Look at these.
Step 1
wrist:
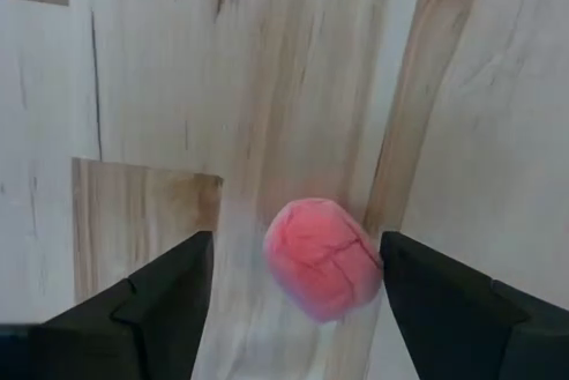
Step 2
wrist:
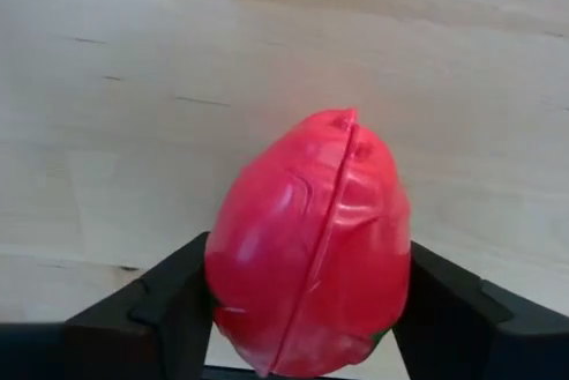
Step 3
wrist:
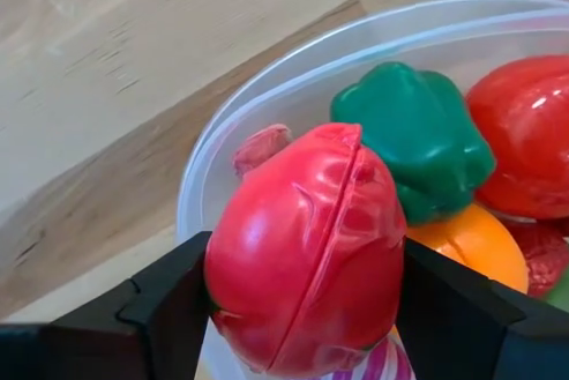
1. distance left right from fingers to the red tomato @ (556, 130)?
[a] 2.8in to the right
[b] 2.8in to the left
[a]
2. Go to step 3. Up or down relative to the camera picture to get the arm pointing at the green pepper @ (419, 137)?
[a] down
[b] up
[b]
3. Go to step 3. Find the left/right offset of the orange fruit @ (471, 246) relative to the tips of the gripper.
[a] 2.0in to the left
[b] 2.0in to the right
[b]
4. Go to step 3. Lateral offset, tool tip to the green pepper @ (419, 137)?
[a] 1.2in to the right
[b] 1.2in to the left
[a]
